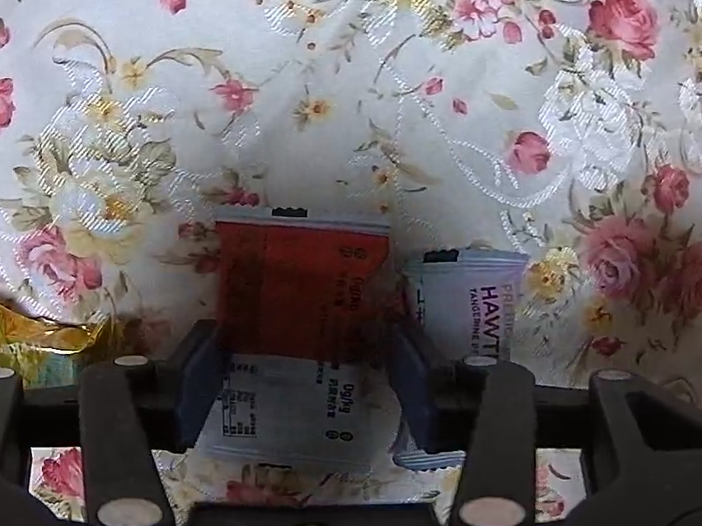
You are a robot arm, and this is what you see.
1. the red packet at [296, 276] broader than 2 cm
yep
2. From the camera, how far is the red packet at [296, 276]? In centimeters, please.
From the lens, the red packet at [296, 276] is about 16.7 cm away.
